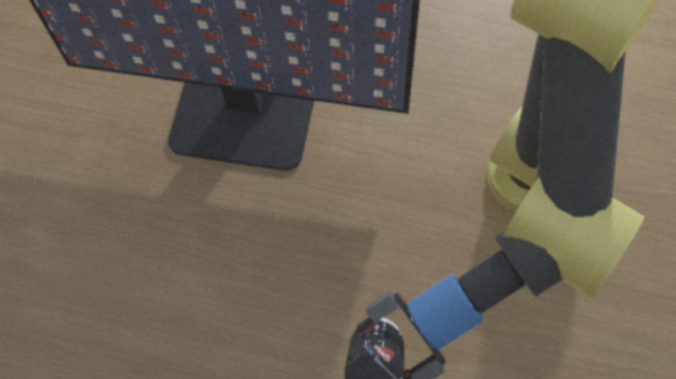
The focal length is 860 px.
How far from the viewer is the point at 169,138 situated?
1.38 meters

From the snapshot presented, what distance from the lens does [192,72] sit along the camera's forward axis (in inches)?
50.55

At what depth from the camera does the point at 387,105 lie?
4.174 ft

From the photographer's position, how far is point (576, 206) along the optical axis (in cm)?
84.7

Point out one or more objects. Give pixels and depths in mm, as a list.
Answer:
- monitor (224, 32): 1164 mm
- jar (375, 363): 879 mm

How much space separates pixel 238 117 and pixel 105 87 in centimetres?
23.8

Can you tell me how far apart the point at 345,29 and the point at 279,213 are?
0.35 m

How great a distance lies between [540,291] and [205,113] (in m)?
0.70

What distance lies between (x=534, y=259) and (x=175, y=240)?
638 mm

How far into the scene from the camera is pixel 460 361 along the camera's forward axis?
1.24 m

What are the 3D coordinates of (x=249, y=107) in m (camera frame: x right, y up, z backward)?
(-0.142, 0.132, -1.382)

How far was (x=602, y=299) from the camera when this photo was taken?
126.9cm

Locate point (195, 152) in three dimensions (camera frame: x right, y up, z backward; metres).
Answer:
(-0.228, 0.060, -1.371)

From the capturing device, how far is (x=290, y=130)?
4.532ft

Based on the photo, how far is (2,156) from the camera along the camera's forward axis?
1.39 metres
